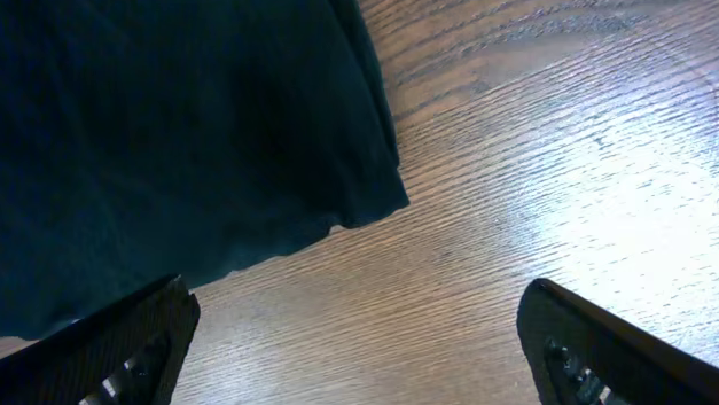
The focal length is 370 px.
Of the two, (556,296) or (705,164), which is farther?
(705,164)

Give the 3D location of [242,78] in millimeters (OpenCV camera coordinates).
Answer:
(-40, -42, 125)

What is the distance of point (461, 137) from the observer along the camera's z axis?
0.425 feet

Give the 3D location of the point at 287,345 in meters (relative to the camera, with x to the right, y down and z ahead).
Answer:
(-0.033, 0.066, 0.171)

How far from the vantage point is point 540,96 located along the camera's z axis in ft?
0.402

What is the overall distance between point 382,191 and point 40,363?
0.335ft

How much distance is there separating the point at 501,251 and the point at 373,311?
59mm

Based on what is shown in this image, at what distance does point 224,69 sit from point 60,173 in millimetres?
81

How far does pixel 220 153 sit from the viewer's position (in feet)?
0.444

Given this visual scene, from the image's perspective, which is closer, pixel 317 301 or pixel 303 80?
pixel 303 80

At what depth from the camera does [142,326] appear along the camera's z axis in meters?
0.080

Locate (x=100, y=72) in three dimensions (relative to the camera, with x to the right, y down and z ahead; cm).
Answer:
(-9.0, -4.5, 12.8)

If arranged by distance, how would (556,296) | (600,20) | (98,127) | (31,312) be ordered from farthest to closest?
1. (31,312)
2. (98,127)
3. (600,20)
4. (556,296)

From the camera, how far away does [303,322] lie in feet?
0.542

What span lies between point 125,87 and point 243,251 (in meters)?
0.073

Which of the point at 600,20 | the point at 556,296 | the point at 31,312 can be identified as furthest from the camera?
the point at 31,312

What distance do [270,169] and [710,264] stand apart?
0.170 meters

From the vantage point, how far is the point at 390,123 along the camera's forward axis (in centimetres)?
12.8

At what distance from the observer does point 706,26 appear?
0.368 ft

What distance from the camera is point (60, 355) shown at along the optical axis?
0.203 ft

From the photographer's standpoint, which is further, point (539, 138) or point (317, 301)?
point (317, 301)

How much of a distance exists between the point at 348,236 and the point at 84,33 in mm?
115

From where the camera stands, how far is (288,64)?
121mm
